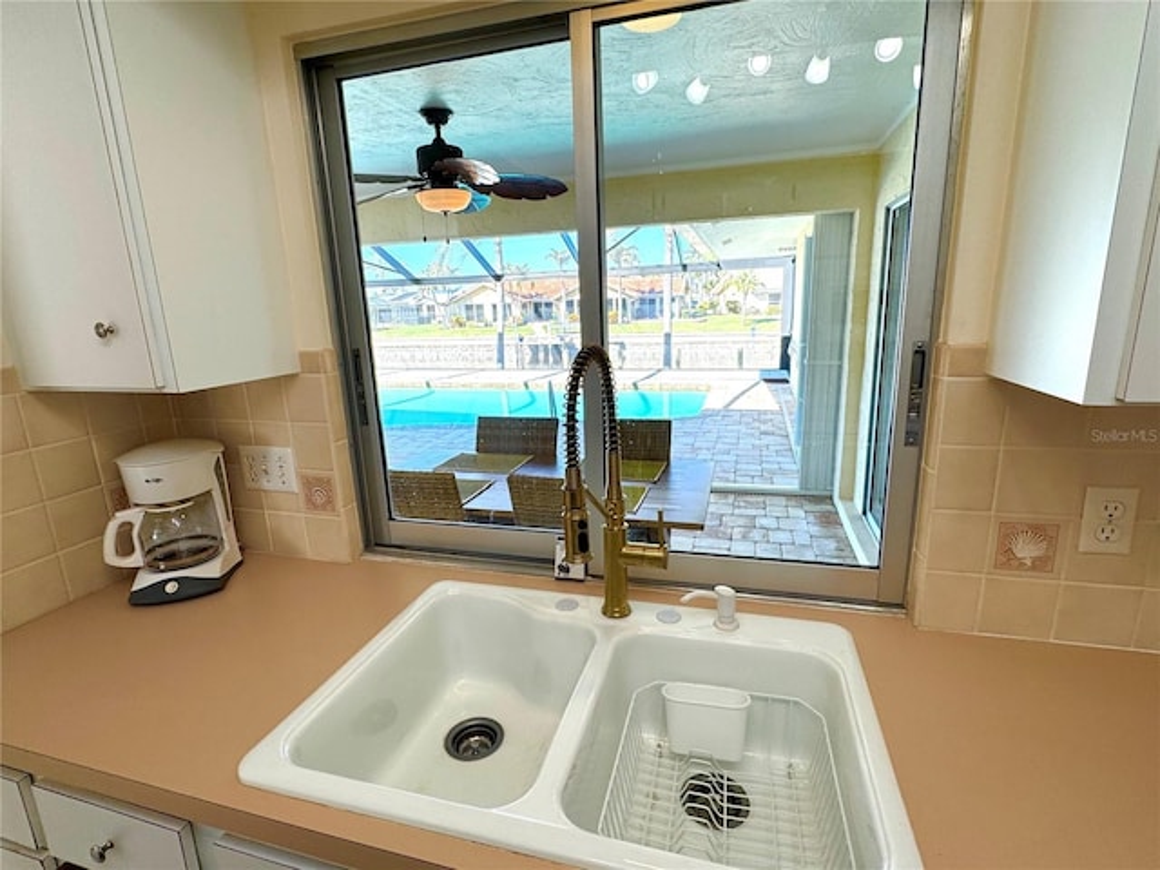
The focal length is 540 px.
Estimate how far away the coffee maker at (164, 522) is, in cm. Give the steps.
Edge pixels: (174, 439), (174, 602)
Actual size ≈ 35.7 cm
Size in the image = 602 - 439 = 163 px
Depth = focal length · actual size / size in the image = 540 · 35.7 / 163 = 118.3 cm
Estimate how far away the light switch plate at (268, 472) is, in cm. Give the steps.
Edge pixels: (241, 468), (295, 468)
Actual size ≈ 13.0 cm
Size in the image = 295 - 241 = 54 px
Depth = focal length · actual size / size in the image = 540 · 13.0 / 54 = 130.0 cm
